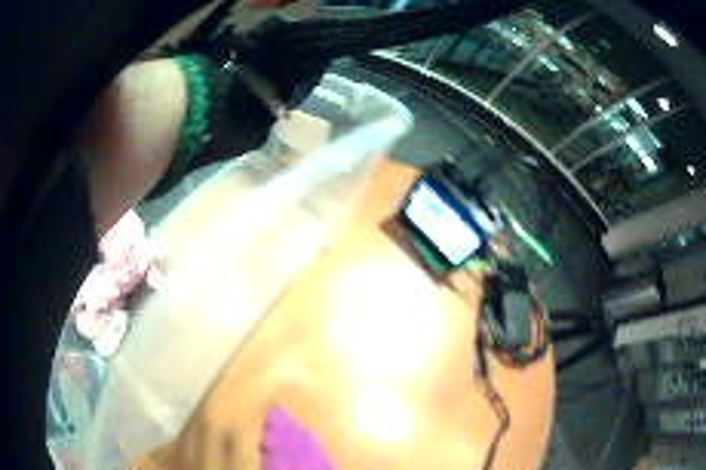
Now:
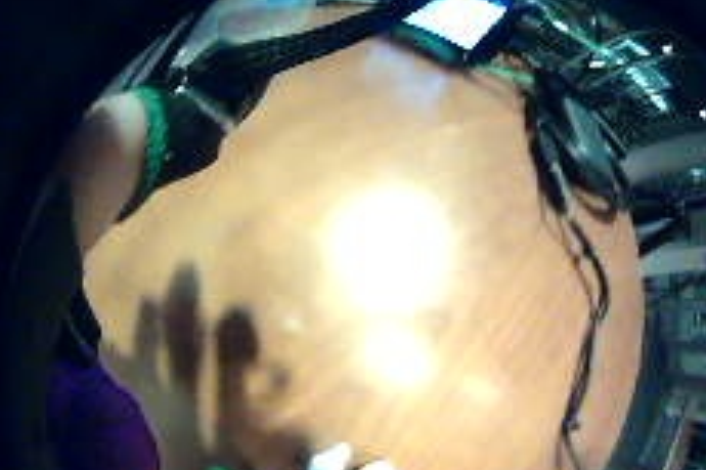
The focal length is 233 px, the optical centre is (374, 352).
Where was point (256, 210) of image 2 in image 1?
[325, 391]
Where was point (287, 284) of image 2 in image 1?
[335, 424]
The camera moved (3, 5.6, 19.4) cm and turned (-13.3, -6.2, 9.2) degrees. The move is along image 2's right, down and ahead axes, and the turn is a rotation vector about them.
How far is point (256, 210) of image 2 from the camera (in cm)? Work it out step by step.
Same point in image 1: (325, 391)
Lens distortion: too large to triangulate
Depth ≈ 9.2 cm
